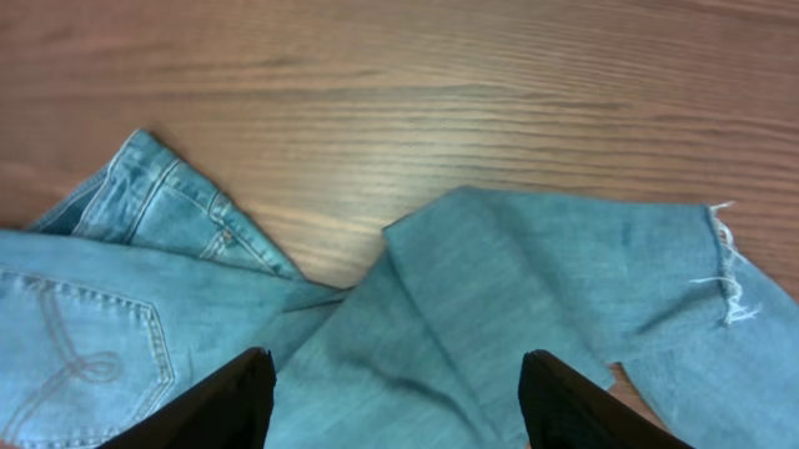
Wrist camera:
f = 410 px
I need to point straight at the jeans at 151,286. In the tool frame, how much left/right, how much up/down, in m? The alignment correction needed for the jeans at 151,286 in the gripper frame is 0.193 m to the left and 0.105 m down.
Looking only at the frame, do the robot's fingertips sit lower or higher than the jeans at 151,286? The robot's fingertips are lower in the frame.
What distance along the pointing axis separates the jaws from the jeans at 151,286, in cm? The forward distance from the fingertips along the gripper's pointing direction to the jeans at 151,286 is 19.3 cm.
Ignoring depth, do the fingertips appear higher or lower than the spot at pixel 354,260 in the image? In the image, the fingertips appear lower than the spot at pixel 354,260.
